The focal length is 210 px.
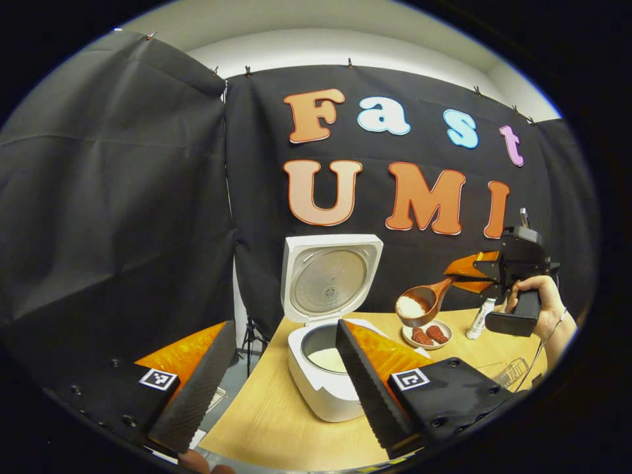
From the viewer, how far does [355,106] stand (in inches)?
30.27

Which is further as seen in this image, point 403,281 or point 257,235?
point 257,235

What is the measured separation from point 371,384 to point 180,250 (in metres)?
0.746

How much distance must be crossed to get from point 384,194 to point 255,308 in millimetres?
932

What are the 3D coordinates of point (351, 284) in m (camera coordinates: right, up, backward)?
(0.092, -0.134, -0.507)

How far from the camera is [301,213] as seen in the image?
917 mm

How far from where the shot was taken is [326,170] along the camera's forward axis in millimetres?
852

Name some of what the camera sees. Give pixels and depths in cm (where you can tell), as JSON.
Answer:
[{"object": "wooden spoon", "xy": [424, 300], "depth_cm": 31.1}, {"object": "white rice cooker", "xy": [324, 388], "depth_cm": 25.3}, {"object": "wire basket", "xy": [511, 372]}]

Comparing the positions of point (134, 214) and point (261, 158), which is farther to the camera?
point (261, 158)

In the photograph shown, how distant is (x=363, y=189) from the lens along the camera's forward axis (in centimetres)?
84.1

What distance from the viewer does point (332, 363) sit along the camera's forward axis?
0.454 metres

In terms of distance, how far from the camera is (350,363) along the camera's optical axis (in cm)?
10.7

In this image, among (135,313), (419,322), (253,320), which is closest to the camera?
(419,322)

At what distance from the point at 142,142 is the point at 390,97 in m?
1.025

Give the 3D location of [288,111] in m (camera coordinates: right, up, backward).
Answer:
(-0.106, 0.665, -0.813)

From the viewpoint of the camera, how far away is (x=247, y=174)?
91.0cm

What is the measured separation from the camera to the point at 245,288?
1034 millimetres

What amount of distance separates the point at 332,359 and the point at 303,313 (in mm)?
176
